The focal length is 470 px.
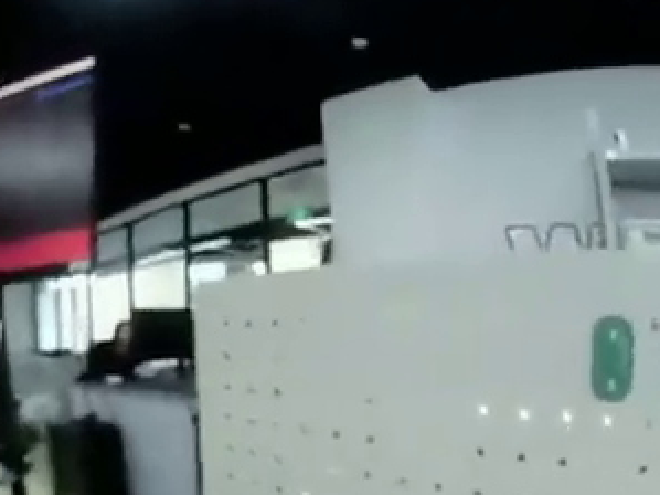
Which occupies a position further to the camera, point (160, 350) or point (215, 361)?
point (160, 350)

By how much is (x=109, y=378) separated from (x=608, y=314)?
112.06 inches

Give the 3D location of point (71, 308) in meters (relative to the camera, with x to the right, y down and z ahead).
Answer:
(-2.766, 0.564, 4.479)

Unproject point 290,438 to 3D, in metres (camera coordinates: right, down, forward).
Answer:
(-0.027, 0.140, 0.324)

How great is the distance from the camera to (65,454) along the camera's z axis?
2.138 metres

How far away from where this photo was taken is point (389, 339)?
0.292 meters

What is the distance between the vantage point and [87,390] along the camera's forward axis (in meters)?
2.441

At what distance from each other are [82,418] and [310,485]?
250.9 centimetres

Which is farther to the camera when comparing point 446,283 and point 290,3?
point 290,3

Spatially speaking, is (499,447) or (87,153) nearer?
(499,447)

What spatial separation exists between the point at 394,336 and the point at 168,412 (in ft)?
6.880

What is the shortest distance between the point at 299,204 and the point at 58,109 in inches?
134.89

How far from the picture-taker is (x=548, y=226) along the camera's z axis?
254.3 centimetres

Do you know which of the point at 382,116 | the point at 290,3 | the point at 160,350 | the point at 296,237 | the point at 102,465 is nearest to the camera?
the point at 102,465

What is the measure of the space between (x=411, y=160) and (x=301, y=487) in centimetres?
276.5

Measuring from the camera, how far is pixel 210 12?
2.346m

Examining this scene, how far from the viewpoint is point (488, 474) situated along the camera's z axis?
246mm

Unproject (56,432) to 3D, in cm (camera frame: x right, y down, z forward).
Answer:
(-157.2, 102.1, 220.7)

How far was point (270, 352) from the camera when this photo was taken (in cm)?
34.1

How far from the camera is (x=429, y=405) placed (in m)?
0.273

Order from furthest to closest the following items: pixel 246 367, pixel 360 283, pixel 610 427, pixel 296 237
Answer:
pixel 296 237, pixel 246 367, pixel 360 283, pixel 610 427

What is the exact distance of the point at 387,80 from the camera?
304.0 cm

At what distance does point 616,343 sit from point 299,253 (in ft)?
12.373
